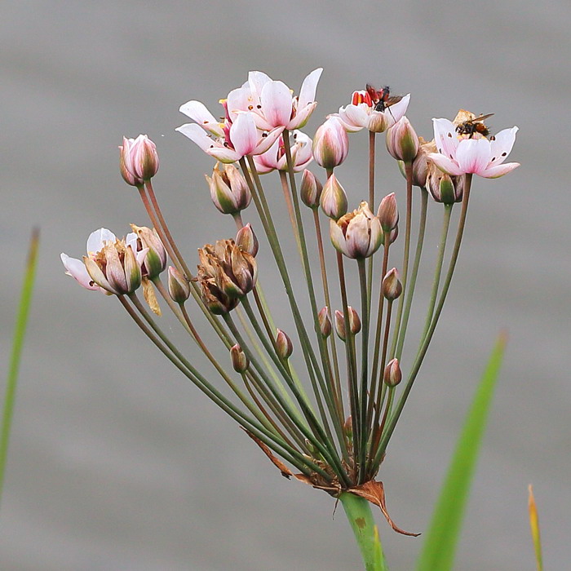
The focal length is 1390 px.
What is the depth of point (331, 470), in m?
0.330
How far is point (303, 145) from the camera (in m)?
0.355
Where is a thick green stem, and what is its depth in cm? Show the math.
Location: (364, 531)
Edge pixels: (349, 492), (379, 570)
Span in pixels = √((379 - 349)² + (570 - 492)²) = 84 px
Actual span ≈ 2.0 cm
Depth = focal length · actual span / span in pixels = 1390 · 2.0 / 84 = 33.1 cm
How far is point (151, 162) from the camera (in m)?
0.337
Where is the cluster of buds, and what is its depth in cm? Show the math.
Location: (225, 275)
Edge pixels: (222, 313), (227, 240)
Span in pixels = √((227 - 222)² + (313 - 240)²) = 73 px
Actual span ≈ 1.7 cm
Depth = focal length · actual span / span in pixels = 1390 · 1.7 / 73 = 32.4 cm
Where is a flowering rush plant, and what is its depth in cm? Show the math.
Location: (343, 321)
Edge pixels: (314, 73), (367, 566)
Span in pixels = √((367 - 314)² + (566 - 73)²) = 496 px
Actual span ≈ 11.9 cm
Depth = focal length · actual span / span in pixels = 1390 · 11.9 / 496 = 33.3 cm
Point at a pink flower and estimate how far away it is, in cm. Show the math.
Location: (232, 139)
Edge pixels: (176, 130), (276, 139)
Span in pixels = √((276 - 176)² + (139 - 130)²) = 100 px
Actual span ≈ 2.3 cm
Depth = focal length · actual span / span in pixels = 1390 · 2.3 / 100 = 32.0 cm
